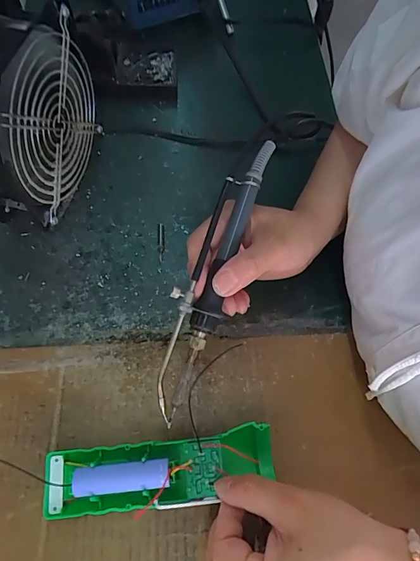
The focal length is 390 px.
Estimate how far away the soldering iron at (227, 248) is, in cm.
26.9
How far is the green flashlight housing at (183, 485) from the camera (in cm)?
27.0
